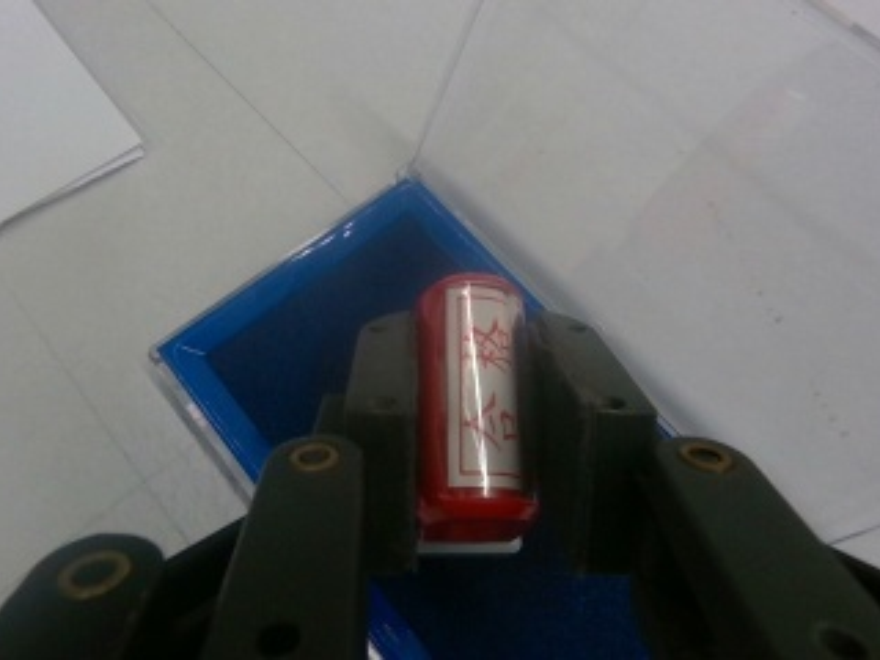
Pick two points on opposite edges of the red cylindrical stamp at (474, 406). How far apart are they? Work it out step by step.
True size: about 4.3 cm
Edge pixels: (473, 276), (477, 540)
Size in the image = sqrt((477 - 473)^2 + (540 - 276)^2) = 264 px
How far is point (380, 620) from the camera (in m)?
0.127
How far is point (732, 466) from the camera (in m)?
0.069
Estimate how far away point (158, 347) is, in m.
0.146
